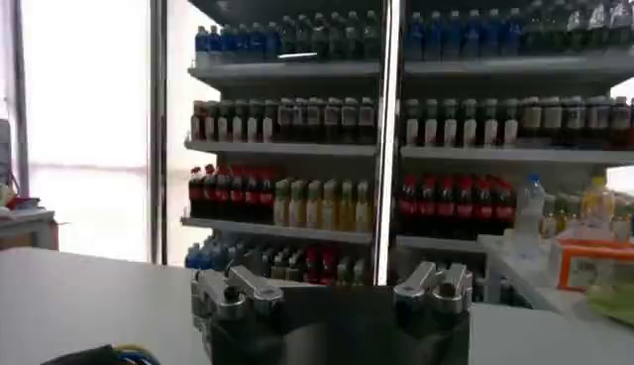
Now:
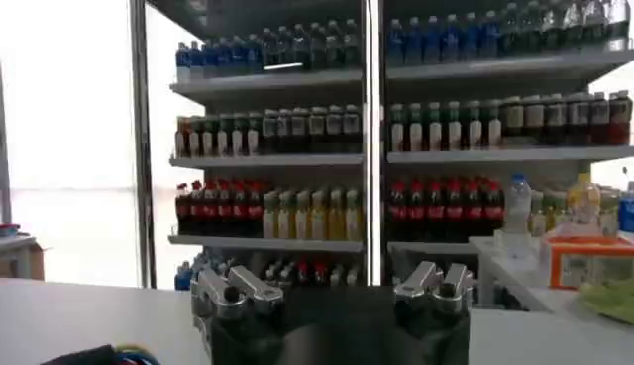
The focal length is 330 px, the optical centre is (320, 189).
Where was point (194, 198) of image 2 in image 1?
[207, 182]
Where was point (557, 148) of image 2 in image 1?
[573, 151]
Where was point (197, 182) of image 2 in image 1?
[210, 167]
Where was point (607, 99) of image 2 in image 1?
[629, 104]
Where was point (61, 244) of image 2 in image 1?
[76, 220]
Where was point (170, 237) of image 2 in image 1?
[182, 219]
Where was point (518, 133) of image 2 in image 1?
[534, 134]
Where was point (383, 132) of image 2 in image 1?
[398, 126]
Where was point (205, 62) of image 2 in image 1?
[224, 48]
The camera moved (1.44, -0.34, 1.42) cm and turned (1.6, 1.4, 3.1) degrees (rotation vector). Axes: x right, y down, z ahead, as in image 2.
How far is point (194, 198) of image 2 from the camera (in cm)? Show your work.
Same point in image 1: (207, 182)
Lens distortion: small
Corrected for the turn = (207, 182) rotated by (-1.6, -1.4, -3.1) degrees = (198, 198)
Shift in x = 198 − 194 = 4 px, too small to triangulate
Depth ≈ 149.6 cm
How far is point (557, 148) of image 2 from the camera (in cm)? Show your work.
Same point in image 1: (573, 151)
Lens distortion: small
Corrected for the turn = (573, 151) rotated by (-1.6, -1.4, -3.1) degrees = (558, 148)
Shift in x = 558 − 557 = 1 px, too small to triangulate
Depth ≈ 117.7 cm
